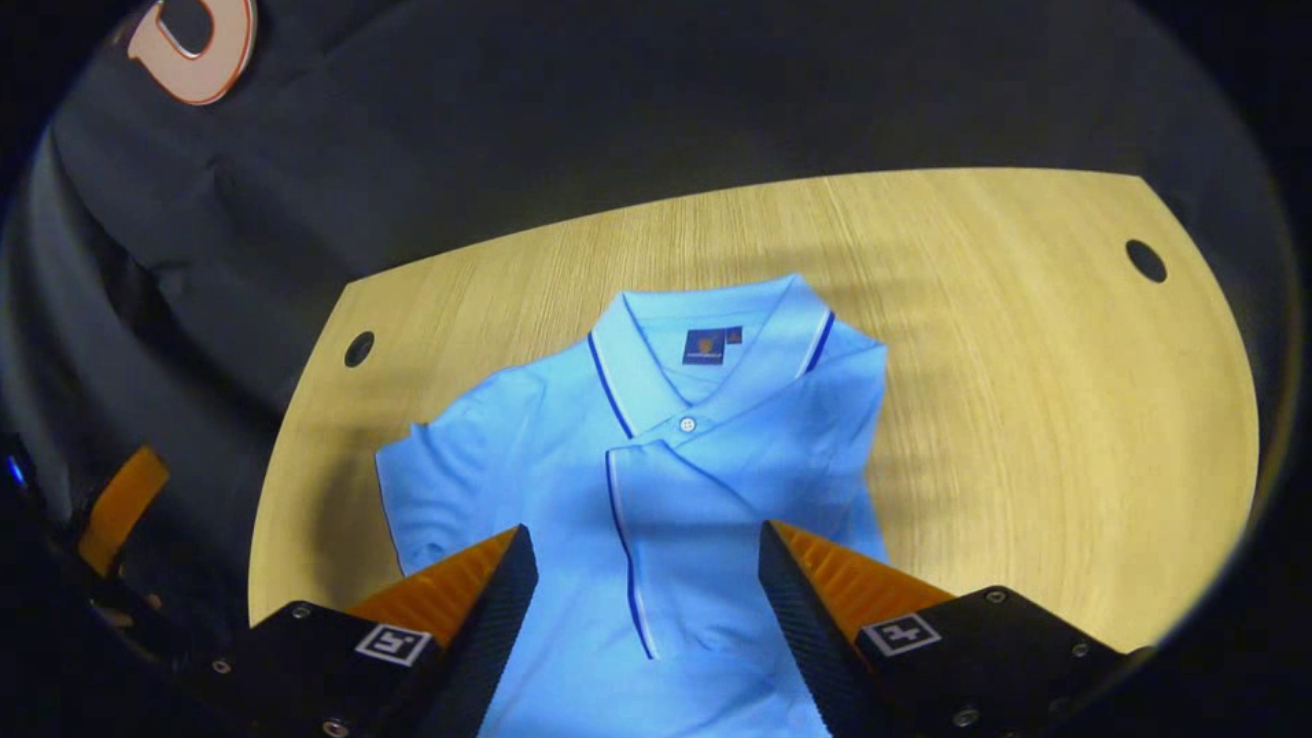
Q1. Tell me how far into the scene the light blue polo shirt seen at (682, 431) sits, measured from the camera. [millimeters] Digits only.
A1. 271

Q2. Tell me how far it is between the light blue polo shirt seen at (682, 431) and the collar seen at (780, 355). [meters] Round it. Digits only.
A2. 0.08

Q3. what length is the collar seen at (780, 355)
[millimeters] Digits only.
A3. 167

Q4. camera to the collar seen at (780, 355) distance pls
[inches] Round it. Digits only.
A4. 11

